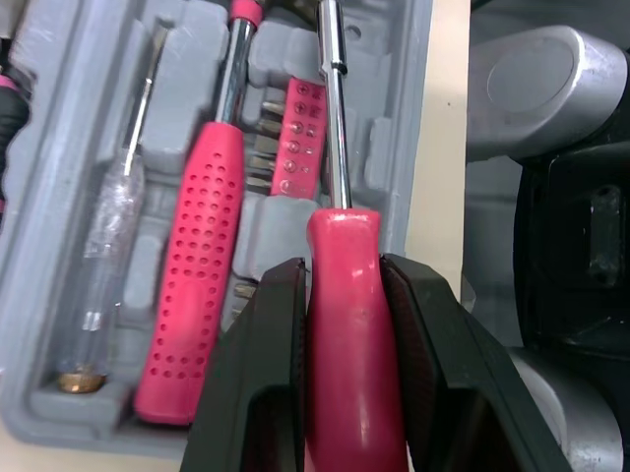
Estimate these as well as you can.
With the pink screwdriver at 346,335 as zero, what's the depth of the spot at 53,156?
Answer: ~54 millimeters
300 millimeters — is the spot at 175,75 closer than that to the camera? True or false?
Answer: true
Estimate depth: the spot at 229,165.
Answer: ~141 millimeters
From the viewpoint of this shot, is the spot at 401,61 under 93 millimeters away? True or false?
Answer: false
Depth estimate for the spot at 180,25, please.
Answer: ~150 millimeters
Depth order question: does the spot at 412,335 come after the spot at 47,157 going away from the camera? True or false?
Answer: false
Distance, the spot at 229,165 to the spot at 180,25?
Answer: ~61 millimeters
